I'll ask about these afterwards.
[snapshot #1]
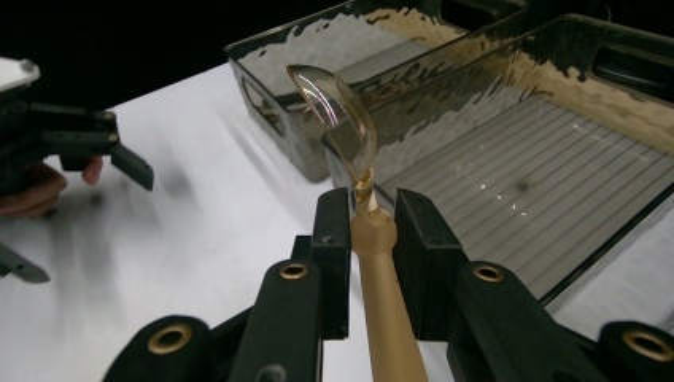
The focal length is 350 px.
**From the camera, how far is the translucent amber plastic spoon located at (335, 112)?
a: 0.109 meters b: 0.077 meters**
a

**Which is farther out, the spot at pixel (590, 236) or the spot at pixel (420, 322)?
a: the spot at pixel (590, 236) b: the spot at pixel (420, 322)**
a

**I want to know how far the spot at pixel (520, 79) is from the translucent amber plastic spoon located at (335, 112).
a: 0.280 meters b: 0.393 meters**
a

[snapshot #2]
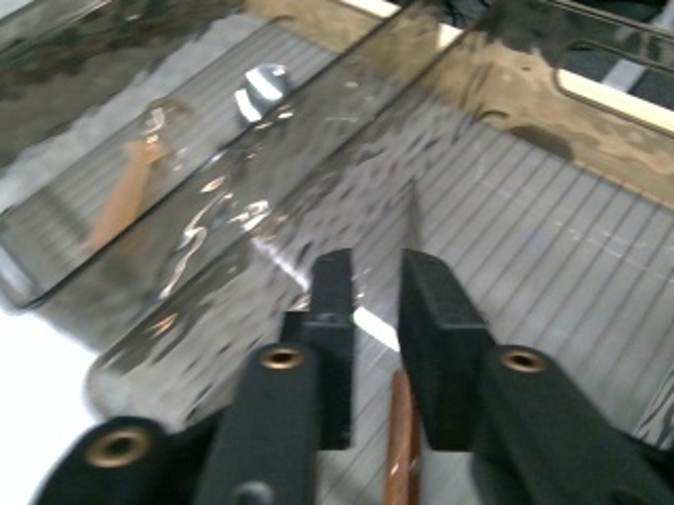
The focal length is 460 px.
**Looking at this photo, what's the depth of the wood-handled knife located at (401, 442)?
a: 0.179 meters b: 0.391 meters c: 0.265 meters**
a

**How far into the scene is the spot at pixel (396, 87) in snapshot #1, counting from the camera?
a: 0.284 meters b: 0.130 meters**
a

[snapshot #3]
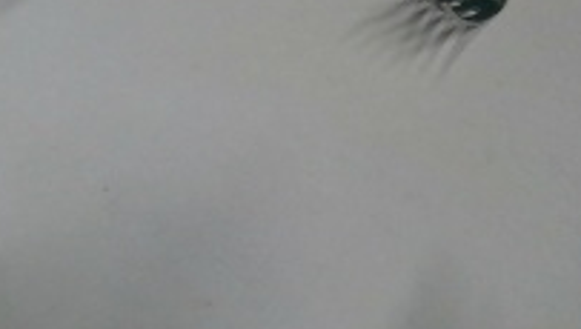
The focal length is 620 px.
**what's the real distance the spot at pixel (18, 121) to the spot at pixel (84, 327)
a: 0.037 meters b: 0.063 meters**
b

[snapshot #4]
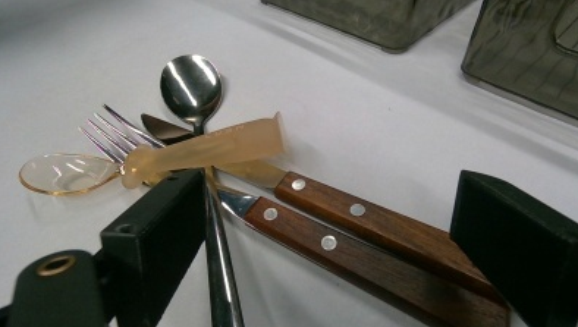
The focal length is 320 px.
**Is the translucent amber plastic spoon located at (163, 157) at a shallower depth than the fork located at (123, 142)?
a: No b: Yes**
b

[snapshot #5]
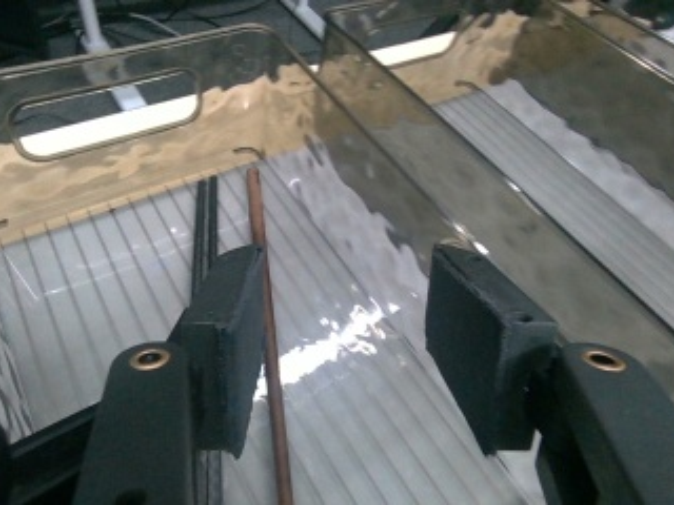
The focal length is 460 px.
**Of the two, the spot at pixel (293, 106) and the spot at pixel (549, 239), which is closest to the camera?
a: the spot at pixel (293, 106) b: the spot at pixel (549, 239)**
b

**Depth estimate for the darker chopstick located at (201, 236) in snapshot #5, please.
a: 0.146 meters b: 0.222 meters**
b

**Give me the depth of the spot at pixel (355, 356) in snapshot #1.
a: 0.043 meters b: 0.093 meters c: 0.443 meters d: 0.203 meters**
d

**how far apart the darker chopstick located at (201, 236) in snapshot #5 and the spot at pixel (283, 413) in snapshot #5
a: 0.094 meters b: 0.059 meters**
a

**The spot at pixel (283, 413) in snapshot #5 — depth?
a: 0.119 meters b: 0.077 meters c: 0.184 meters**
c

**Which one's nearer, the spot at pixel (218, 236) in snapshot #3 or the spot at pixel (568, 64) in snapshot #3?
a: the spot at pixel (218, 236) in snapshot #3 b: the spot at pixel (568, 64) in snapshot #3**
a

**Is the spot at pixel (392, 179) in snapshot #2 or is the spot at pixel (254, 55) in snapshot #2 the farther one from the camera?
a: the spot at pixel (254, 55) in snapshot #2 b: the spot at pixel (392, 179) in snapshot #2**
a

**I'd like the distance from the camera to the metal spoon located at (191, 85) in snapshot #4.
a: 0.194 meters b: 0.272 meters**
a

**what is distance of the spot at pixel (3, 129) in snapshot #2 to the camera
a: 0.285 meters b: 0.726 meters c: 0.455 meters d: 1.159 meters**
a

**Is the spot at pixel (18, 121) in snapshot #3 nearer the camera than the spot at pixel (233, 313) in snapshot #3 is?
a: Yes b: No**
b

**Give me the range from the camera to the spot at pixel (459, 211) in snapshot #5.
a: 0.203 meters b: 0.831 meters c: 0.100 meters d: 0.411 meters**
a

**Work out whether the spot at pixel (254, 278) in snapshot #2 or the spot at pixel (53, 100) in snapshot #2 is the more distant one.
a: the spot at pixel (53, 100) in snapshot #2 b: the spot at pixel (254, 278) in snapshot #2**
a

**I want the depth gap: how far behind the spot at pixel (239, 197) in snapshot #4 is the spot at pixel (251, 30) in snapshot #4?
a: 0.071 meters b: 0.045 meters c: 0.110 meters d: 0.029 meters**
c

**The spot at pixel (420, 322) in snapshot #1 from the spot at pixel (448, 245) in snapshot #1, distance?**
0.018 meters

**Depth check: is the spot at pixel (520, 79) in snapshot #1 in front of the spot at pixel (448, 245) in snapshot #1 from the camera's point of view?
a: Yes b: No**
b

